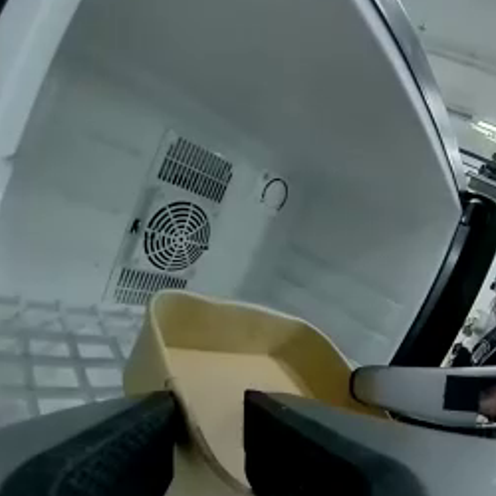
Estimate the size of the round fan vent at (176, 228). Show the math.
Physical span ≈ 7.9 cm
Edges: (176, 201), (176, 270)
Span in pixels = 270 - 201 = 69 px
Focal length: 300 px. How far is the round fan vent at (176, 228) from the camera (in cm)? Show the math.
Distance = focal length * physical span / span in pixels = 300 * 7.9 / 69 = 34.3 cm
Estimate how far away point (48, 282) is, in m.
0.273
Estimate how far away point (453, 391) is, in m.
0.125
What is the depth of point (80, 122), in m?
0.238
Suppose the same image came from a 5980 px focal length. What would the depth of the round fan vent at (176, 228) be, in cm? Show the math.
Distance = focal length * physical span / span in pixels = 5980 * 7.9 / 69 = 684.7 cm
